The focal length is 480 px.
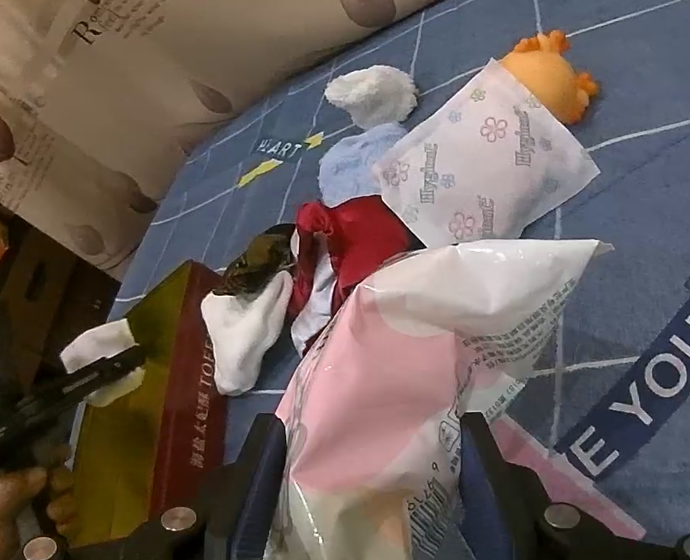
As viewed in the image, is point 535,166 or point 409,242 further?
point 409,242

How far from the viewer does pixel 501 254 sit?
10.2 centimetres

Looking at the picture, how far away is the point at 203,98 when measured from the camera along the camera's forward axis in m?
0.649

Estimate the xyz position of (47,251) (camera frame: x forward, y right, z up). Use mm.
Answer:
(938, -671, 71)

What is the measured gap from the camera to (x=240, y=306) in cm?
32.6

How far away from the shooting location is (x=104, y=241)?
33.73 inches

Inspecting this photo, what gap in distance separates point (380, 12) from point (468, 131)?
31.1cm

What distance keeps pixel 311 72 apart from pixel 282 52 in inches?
1.79

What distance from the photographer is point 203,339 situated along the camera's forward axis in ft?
1.160

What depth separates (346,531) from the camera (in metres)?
0.086

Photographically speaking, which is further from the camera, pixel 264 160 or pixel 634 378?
pixel 264 160

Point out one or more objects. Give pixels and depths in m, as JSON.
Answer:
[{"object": "floral packet", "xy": [490, 163], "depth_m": 0.224}, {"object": "red garment", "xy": [357, 241], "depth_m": 0.250}, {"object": "pink-and-white wipes packet", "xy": [411, 397], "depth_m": 0.104}, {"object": "white sock", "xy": [247, 335], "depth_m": 0.299}, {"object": "orange toy", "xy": [552, 77], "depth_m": 0.226}, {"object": "tin", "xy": [185, 382], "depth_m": 0.323}]

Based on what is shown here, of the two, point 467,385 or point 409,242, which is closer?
point 467,385

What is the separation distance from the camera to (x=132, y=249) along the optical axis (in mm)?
911

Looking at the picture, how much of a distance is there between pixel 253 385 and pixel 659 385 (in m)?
0.246

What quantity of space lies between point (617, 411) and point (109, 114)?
78.4 centimetres

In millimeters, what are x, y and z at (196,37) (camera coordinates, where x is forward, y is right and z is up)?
(525, -186, 301)

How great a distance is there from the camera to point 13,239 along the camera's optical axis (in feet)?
2.889
